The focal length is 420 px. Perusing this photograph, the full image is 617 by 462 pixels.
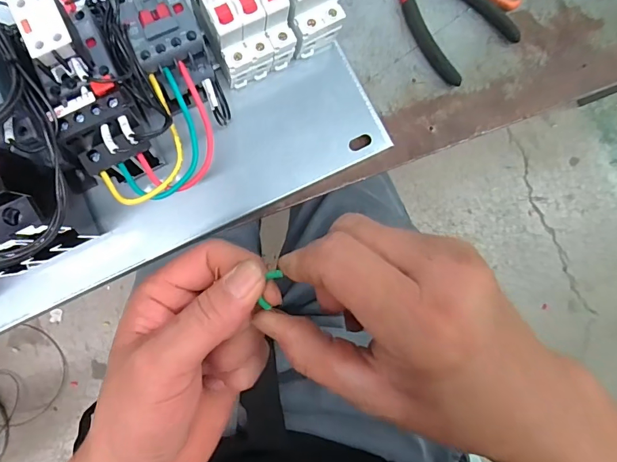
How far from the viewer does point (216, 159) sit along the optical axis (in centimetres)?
33.3

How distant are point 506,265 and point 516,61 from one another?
2.452 feet

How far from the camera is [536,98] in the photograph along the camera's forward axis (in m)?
0.387

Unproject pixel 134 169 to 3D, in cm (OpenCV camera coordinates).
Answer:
(-12.0, -4.3, 27.1)

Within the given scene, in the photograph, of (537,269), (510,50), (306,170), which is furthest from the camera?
(537,269)

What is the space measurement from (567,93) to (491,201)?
0.677 metres

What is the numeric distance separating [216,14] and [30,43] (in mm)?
118

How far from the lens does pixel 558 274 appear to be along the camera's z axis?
1.054 meters

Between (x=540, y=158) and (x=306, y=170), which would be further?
(x=540, y=158)

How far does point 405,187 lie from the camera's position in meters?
1.034

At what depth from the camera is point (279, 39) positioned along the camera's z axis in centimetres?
29.8

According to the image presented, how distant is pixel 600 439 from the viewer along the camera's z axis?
0.689 ft

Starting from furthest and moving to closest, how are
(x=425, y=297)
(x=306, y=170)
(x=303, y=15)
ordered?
(x=306, y=170)
(x=303, y=15)
(x=425, y=297)

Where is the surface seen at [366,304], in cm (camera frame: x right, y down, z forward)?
(2.1, 2.8, 17.5)

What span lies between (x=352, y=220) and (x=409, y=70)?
23.1 centimetres

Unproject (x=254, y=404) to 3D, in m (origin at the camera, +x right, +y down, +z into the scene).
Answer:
(-0.050, 0.149, 0.377)

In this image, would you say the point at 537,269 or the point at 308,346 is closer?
the point at 308,346

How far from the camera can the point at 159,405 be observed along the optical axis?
18.6 cm

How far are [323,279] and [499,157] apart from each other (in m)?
0.987

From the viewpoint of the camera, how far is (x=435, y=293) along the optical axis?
0.558 feet

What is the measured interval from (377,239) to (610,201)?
111.2cm

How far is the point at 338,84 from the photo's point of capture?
35.3cm

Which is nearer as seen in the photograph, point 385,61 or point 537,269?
point 385,61
